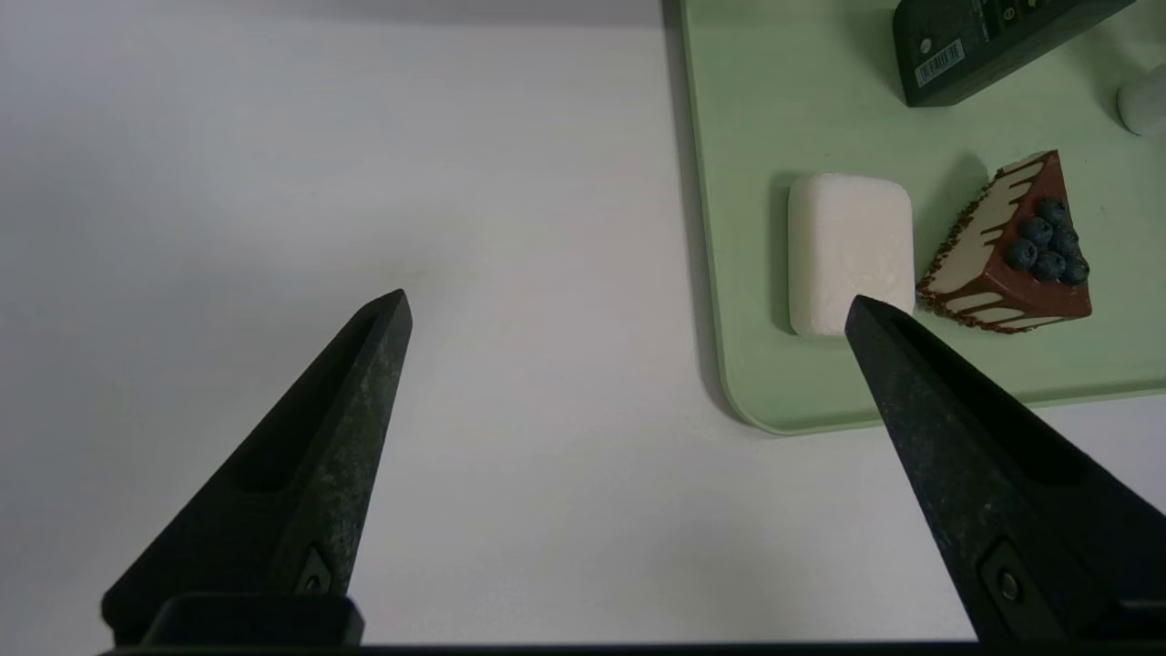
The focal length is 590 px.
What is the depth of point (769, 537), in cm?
29.8
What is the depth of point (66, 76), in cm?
26.1
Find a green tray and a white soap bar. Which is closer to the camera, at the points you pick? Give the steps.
Green tray: pixel (799, 110), depth ≈ 32.9 cm
White soap bar: pixel (852, 253), depth ≈ 29.3 cm
Compare the depths: 29.3 < 32.9
Answer: white soap bar
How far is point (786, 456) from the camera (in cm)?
30.5
